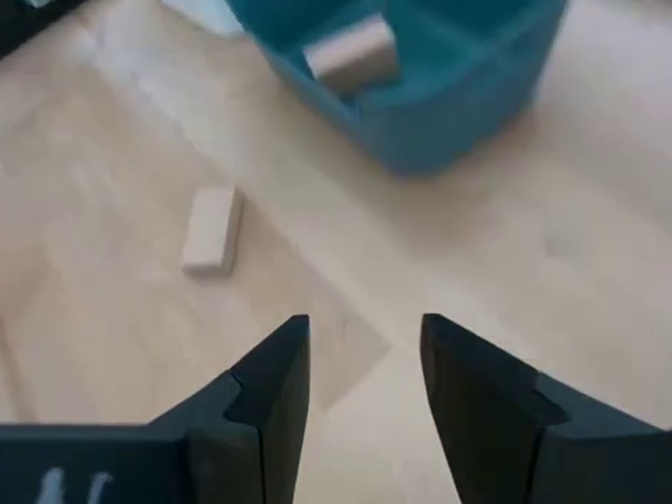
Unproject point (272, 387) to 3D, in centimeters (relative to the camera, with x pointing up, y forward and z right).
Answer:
(-2.0, 6.8, -1.0)

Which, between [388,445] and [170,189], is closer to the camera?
[388,445]

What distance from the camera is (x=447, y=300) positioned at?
0.782 feet

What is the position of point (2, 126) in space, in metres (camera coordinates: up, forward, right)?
(0.118, 0.411, -0.315)

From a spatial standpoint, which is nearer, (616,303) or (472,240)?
(616,303)

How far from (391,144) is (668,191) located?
0.484ft

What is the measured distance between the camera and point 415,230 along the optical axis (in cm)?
26.4

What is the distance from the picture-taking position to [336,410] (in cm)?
22.1

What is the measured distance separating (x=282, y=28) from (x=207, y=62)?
0.084 m

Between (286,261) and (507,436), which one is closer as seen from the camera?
(507,436)

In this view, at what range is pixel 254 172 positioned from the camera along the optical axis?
1.027 feet

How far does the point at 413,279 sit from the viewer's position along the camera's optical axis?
248 millimetres

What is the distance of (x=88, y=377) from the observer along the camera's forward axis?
25.9cm

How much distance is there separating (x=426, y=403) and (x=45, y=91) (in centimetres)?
44.9

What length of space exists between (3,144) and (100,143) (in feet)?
0.361

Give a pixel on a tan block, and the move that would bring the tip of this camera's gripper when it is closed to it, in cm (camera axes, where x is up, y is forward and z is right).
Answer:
[213, 228], offset (3.3, 17.2, -8.3)

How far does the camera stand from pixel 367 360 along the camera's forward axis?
9.09 inches

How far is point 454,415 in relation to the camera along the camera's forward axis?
84 millimetres
